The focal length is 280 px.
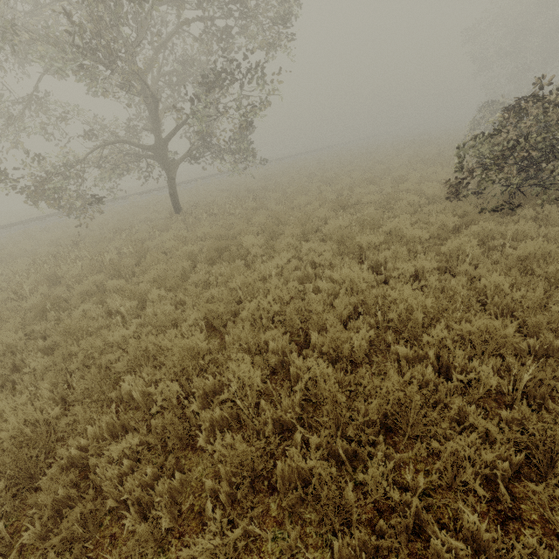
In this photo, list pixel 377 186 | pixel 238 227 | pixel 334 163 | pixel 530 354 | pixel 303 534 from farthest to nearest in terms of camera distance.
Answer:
pixel 334 163 → pixel 377 186 → pixel 238 227 → pixel 530 354 → pixel 303 534

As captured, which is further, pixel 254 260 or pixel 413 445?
pixel 254 260

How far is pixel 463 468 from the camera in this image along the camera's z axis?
7.83ft

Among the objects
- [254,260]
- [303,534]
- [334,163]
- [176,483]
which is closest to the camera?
[303,534]

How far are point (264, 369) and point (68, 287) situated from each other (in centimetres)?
745

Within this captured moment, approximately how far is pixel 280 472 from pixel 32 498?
7.77 ft

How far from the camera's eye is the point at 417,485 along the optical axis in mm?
2314

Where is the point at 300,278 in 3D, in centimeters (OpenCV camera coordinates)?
(47, -3, 639)

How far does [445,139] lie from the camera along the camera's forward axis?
2633 centimetres

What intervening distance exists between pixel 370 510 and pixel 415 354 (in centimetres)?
188

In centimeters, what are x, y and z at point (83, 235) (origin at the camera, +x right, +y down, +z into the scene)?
(-955, -215, 1361)

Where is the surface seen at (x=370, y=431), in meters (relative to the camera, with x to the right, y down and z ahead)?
(0.91, 1.51, 2.79)

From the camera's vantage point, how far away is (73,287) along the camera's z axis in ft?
26.7

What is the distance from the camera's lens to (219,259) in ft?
26.6

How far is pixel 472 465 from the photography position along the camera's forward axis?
2.55m

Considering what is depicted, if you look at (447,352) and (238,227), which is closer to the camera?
(447,352)

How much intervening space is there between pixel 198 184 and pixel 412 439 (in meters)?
28.3

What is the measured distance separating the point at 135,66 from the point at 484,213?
10.7 metres

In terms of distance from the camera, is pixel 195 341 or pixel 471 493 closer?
pixel 471 493

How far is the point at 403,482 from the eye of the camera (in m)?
2.57

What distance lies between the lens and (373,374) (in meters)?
3.74

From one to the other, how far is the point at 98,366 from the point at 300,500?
3.79 meters
